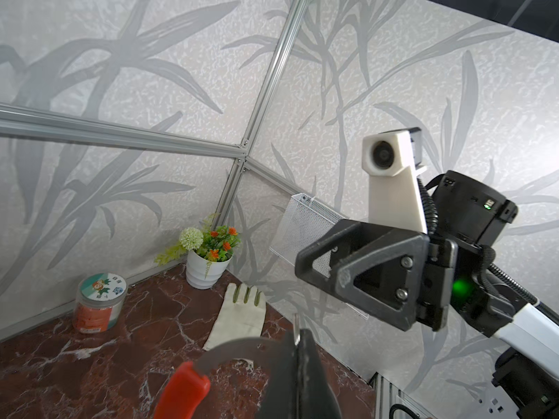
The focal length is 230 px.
Prompt: Tell me the distance from the camera to the jar at pixel (100, 303). Roughly is fine.
Response: 0.50 meters

Prompt: Which object, the surface at (293, 106) or the surface at (32, 392), has more distance to the camera?
Response: the surface at (293, 106)

Prompt: How far away from the viewer does the flowerpot at pixel (207, 270) sit? Roughly is fine.
Response: 0.70 meters

Prompt: Can you see whether the surface at (72, 361) or the surface at (194, 154) is farther from the camera?
Response: the surface at (194, 154)

Prompt: Depth to the surface at (280, 44), please. Roughly is fine.
Response: 0.73 meters

Prompt: At what distance from the camera does the surface at (241, 54) appear? Roughly is fine.
Response: 0.64 meters

